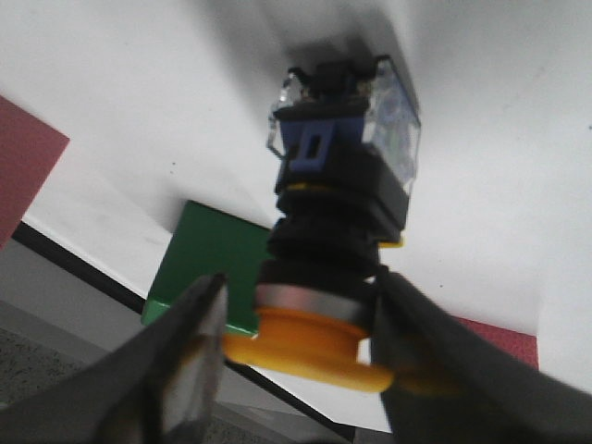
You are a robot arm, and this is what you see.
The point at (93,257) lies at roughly 12.3 inches from the camera.
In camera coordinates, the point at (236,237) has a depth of 8.2 inches.
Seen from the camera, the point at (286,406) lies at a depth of 24.1 inches.
